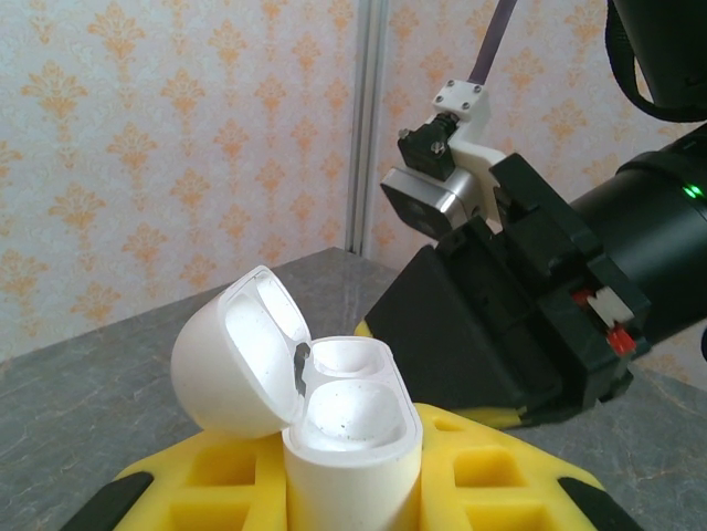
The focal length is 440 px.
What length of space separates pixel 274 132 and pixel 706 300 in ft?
2.07

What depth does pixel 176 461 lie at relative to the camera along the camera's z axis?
0.214 ft

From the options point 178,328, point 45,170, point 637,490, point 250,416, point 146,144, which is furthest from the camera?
point 178,328

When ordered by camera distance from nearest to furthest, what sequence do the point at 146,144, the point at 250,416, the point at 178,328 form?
the point at 250,416
the point at 146,144
the point at 178,328

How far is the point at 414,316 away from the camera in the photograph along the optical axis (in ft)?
0.48

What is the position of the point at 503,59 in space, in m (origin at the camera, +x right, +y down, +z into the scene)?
(0.222, -0.297, 0.619)

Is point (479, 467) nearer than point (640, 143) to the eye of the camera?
Yes

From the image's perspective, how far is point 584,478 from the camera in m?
0.06

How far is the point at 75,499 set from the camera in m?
0.34

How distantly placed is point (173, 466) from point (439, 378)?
0.09m

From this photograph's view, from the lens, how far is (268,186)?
0.70 metres

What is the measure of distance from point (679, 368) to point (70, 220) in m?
0.80

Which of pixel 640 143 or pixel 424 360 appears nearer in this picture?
pixel 424 360

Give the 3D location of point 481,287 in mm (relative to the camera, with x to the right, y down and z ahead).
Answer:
(44, 7, 145)

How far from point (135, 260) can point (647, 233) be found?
0.57 meters

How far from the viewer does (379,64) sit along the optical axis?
752mm

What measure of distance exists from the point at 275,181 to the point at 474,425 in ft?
2.19

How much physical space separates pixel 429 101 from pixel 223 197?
371mm

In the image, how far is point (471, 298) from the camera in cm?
14.4

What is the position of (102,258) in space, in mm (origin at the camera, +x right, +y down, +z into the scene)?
(-305, -10, 535)

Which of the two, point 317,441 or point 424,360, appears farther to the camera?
point 424,360

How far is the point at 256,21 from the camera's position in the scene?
594 millimetres

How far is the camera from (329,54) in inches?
27.95
